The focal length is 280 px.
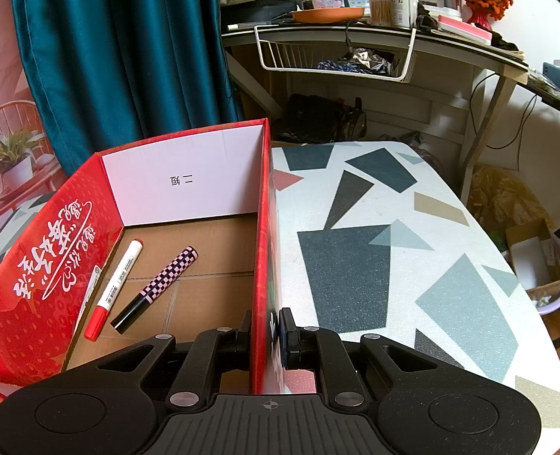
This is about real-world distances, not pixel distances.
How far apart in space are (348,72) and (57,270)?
0.562 m

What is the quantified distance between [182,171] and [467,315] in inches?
14.10

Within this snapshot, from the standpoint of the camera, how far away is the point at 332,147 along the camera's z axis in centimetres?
53.7

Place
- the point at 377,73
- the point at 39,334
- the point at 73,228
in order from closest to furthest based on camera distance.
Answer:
the point at 39,334, the point at 73,228, the point at 377,73

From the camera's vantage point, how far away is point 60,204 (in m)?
0.229

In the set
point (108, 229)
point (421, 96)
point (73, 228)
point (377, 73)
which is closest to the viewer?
point (73, 228)

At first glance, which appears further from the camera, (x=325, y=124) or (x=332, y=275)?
(x=325, y=124)

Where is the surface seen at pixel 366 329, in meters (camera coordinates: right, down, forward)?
(0.079, 0.091, 0.234)

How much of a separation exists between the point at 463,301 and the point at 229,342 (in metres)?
0.261

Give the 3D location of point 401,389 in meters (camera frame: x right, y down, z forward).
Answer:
(0.029, 0.037, 0.054)

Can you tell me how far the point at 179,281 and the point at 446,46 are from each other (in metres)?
0.566

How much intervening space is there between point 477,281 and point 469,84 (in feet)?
2.936

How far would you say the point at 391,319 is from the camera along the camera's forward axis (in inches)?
9.35

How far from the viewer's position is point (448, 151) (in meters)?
0.951

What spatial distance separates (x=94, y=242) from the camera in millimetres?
284

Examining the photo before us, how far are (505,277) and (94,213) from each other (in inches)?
19.97

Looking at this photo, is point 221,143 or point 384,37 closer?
point 221,143

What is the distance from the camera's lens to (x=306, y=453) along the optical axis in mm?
38

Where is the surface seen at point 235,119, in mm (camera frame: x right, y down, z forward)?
(-117, -292, 712)

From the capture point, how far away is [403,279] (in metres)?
0.273

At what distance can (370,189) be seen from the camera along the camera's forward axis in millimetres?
409

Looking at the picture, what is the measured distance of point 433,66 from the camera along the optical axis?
2.588ft

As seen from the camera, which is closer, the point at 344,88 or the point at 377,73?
the point at 377,73
